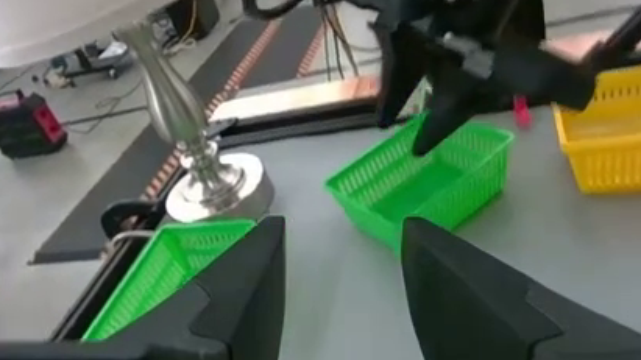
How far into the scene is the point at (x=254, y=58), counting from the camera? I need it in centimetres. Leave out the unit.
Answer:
384.7
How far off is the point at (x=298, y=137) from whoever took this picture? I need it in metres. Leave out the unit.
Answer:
0.718
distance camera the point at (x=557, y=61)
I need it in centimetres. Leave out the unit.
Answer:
28.0
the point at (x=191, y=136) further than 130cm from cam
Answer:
Nope
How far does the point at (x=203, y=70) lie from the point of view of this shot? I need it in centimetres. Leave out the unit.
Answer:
398.4
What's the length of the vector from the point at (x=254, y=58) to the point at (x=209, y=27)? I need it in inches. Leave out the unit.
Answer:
54.9
